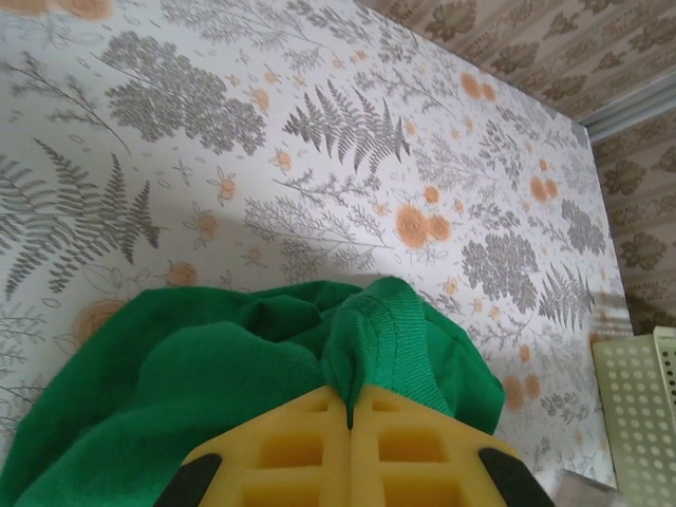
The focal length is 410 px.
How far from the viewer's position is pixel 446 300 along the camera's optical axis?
43.3 centimetres

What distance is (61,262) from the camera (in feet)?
0.820

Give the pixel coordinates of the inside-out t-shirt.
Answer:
(158, 390)

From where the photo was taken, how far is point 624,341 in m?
0.537

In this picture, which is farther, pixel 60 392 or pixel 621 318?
pixel 621 318

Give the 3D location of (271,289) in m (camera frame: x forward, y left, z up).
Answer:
(0.318, 0.054, -0.028)

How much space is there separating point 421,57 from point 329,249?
1.018 feet

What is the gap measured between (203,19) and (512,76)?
0.507 metres

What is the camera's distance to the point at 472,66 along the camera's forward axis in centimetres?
58.4

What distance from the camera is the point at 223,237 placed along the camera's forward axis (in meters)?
0.313

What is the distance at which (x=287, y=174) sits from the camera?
360mm

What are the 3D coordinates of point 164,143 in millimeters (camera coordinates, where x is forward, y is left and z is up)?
(304, 132, 83)

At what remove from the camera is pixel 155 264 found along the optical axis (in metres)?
0.280

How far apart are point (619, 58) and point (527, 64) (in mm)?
144

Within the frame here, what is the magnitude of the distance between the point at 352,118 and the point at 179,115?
0.175m

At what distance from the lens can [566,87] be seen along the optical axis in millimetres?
694

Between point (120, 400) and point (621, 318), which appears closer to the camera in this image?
point (120, 400)

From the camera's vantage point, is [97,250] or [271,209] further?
[271,209]
